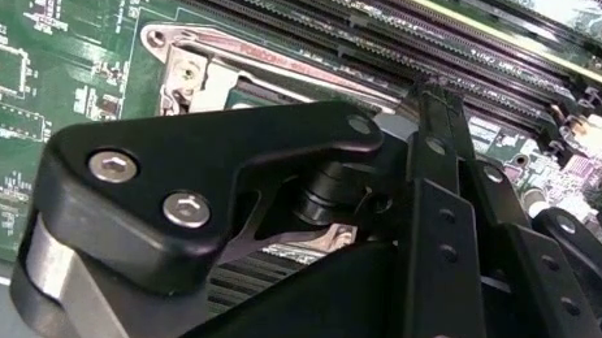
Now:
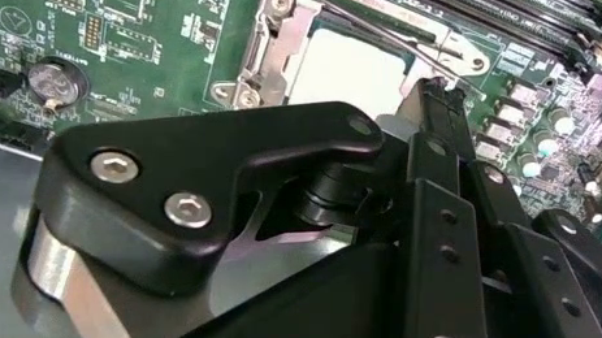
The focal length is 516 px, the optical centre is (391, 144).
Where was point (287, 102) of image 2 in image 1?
hidden
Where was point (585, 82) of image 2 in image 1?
[562, 164]
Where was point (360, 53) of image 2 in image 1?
hidden
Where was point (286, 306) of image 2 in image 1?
on the gripper
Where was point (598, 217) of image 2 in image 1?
hidden
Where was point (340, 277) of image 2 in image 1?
on the gripper
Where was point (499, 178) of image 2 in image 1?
on the gripper
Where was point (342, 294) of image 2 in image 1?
on the gripper
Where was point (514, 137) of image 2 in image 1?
hidden
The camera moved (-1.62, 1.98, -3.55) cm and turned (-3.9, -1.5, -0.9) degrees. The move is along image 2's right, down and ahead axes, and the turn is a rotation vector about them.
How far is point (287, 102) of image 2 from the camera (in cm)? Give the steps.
In image 1: hidden, so can't triangulate
Depth ≈ 21.6 cm
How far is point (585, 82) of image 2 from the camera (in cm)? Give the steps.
In image 1: (562, 164)
Lens distortion: small
Without the rotation = (562, 164) rotated by (3.9, 1.5, 0.9) degrees = (577, 132)
Parallax in y = 132 − 82 = 50 px
Pixels from centre = 132 − 144 = -12 px
Depth = (focal length × move down − pixels from centre × move ahead) / parallax = (516 × 1.98 − (-12) × (-3.55)) / 50 = (1021.68 − 42.6) / 50 = 979.08 / 50 = 19.6 cm
